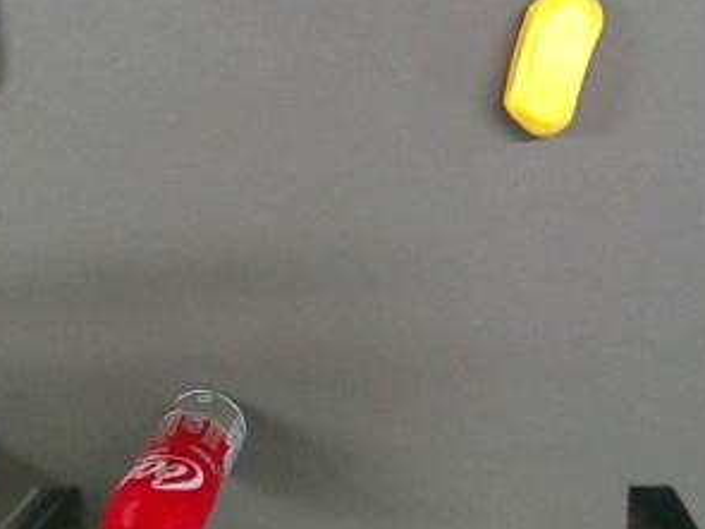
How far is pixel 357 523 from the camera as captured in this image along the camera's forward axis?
0.622 meters

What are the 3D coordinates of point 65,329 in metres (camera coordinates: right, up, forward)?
(-0.180, -0.040, 0.595)

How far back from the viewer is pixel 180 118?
54.6cm

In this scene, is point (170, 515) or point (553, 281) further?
point (553, 281)

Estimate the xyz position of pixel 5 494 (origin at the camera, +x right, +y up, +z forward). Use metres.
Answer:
(-0.229, -0.151, 0.635)

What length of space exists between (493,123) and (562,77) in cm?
6.6

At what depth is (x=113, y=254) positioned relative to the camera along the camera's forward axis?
0.577 metres

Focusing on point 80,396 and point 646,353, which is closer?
point 646,353

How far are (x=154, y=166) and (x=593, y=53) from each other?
26.7 cm

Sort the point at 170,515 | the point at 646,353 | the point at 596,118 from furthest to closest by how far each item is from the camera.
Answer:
the point at 646,353 → the point at 596,118 → the point at 170,515

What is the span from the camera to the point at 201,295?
1.903ft

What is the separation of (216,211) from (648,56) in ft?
0.889

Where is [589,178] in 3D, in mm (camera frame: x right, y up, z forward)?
(140, 51, 537)

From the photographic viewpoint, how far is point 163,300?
583 millimetres

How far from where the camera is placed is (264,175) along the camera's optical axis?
1.813ft

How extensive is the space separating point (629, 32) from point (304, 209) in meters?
0.216

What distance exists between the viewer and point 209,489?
1.718 ft

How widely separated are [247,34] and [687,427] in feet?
1.195

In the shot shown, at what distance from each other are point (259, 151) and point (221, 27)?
7.6cm

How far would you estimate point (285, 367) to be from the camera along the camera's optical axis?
59.1 cm

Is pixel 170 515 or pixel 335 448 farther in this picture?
pixel 335 448

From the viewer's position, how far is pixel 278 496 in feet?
2.033

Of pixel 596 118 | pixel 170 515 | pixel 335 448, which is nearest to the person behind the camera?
pixel 170 515
